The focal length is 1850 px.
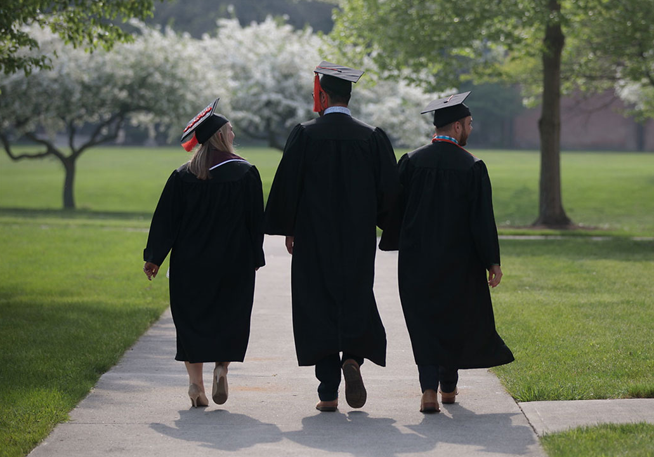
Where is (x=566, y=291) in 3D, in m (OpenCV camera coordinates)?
(2.76, 0.73, 21.33)

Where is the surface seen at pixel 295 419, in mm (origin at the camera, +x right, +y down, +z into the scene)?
(-181, 1088, 10539)

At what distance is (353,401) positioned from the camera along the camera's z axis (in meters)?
10.4

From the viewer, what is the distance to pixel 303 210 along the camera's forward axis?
36.1 ft

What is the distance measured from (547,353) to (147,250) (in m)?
3.80

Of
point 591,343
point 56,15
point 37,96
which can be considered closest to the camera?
point 591,343

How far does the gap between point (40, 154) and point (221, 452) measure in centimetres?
4945

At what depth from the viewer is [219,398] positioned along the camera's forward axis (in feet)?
35.9

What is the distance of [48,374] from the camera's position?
12781mm

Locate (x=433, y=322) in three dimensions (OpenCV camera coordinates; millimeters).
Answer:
(631, 557, 10930)

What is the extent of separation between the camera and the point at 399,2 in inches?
1441

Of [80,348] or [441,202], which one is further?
[80,348]

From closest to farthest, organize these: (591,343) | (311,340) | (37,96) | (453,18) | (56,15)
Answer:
(311,340)
(591,343)
(56,15)
(453,18)
(37,96)

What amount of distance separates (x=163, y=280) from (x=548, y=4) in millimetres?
13879

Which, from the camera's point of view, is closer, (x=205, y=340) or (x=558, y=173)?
(x=205, y=340)

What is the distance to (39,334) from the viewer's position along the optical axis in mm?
16124

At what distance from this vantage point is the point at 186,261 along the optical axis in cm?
1135

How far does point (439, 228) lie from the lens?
11.0 m

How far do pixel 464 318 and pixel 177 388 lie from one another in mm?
2261

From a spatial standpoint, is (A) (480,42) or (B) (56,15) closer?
(B) (56,15)

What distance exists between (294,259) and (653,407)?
2.29m

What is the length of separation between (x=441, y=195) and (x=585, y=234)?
2656 cm

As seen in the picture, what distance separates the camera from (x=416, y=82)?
40.4 m
